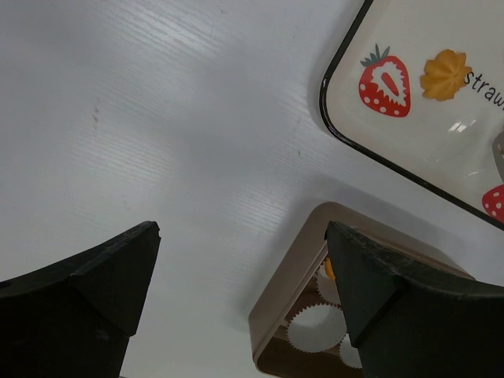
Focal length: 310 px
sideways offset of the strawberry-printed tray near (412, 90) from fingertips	15.0 centimeters right
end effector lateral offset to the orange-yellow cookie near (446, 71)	17.8 centimeters right
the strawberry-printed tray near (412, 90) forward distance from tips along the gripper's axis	16.4 centimeters
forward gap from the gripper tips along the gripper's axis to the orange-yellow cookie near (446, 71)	17.4 centimeters
